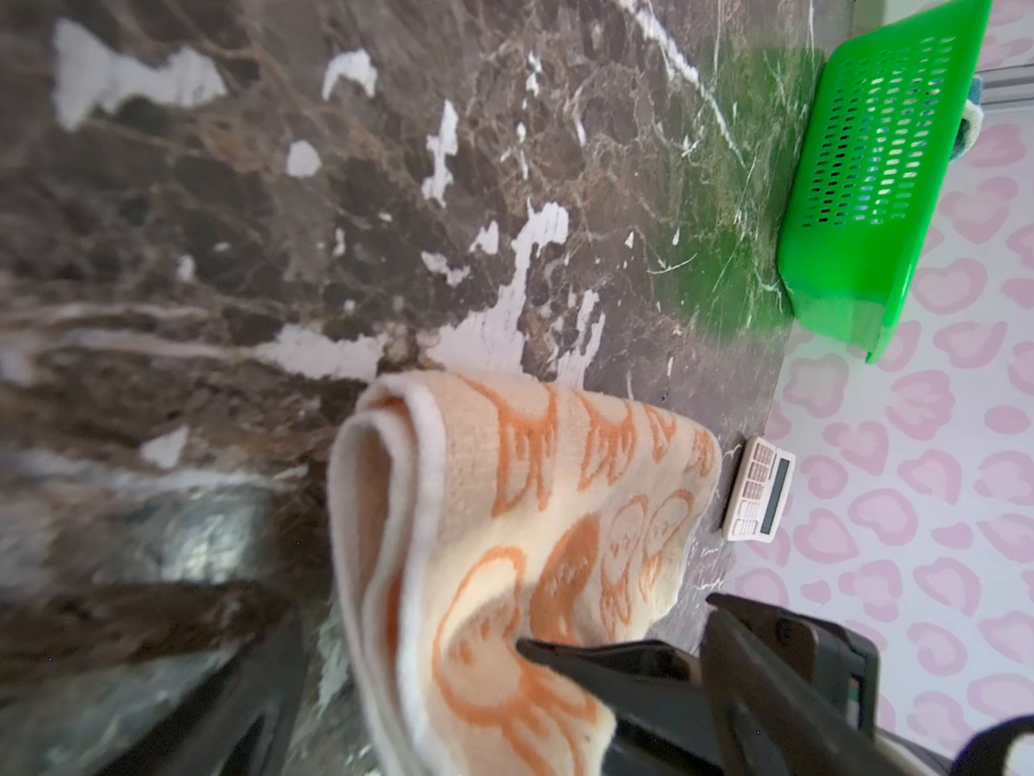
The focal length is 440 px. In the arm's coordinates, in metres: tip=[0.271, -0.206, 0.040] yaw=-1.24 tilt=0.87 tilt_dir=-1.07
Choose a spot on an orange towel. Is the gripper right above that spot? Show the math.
Orange towel: at (521, 496)
Where the gripper would land: (450, 604)
Error right in the picture ~ 0.024 m
Error up in the picture ~ 0.016 m
Picture right, in the arm's axes = (cos(yaw), sin(yaw)) = (cos(-1.24), sin(-1.24)) = (0.325, -0.946)
Picture up, in the arm's axes = (-sin(yaw), cos(yaw)) = (0.946, 0.325)
Move = error right * picture right + error up * picture up = 0.024 * (0.325, -0.946) + 0.016 * (0.946, 0.325) = (0.023, -0.018) m
Goal = tip + move = (0.271, -0.206) + (0.023, -0.018) = (0.294, -0.224) m
Distance to move = sqrt(0.023**2 + (-0.018)**2) = 0.029 m
Lined up (within 0.02 m)? 0.029 >= 0.02, so no
